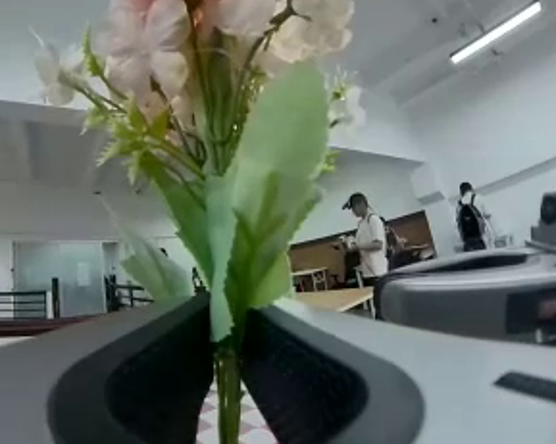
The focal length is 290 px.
Query: For this image, is the point at <235, 237> less than 6in away from the camera? Reply YES or NO.
Result: YES
Query: Estimate depth: the point at <160, 104>.
Result: Close to 4.0in.
Query: Find the depth of the point at <466, 120>.
Result: The point at <466, 120> sits about 178.1in away.
